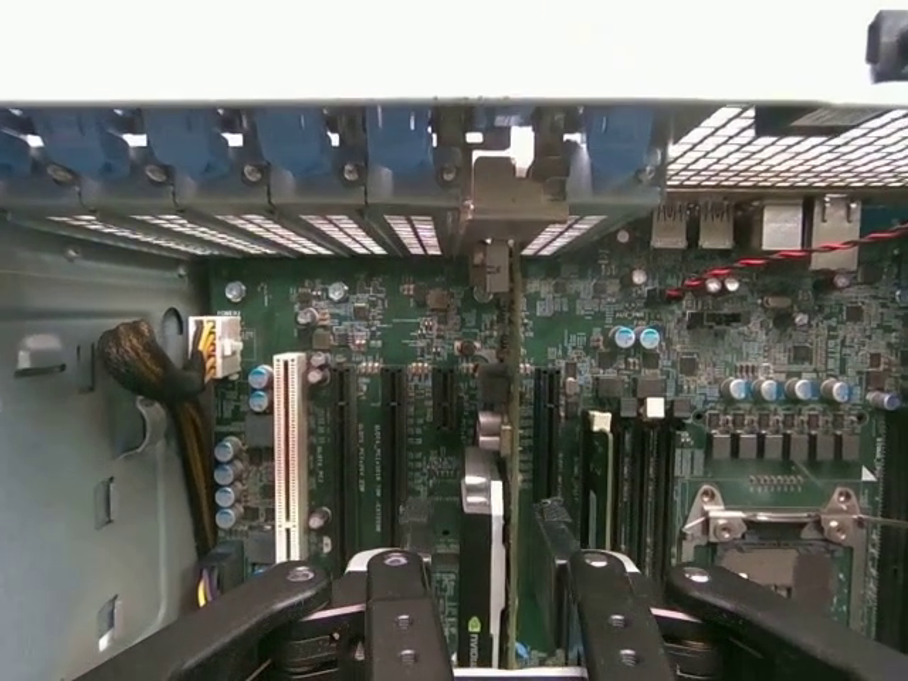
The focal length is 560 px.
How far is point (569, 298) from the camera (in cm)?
22.5
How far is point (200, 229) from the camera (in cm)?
15.0
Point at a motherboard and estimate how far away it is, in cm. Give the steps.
Pixel: (704, 426)
Endpoints: (219, 459), (883, 430)
Size in pixels = √((883 - 219)² + (459 - 430)²) = 665 px
Physical size ≈ 27.0 cm
Distance from the camera = focal length × physical size / size in pixels = 560 × 27.0 / 665 = 22.7 cm
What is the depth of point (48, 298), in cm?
14.7
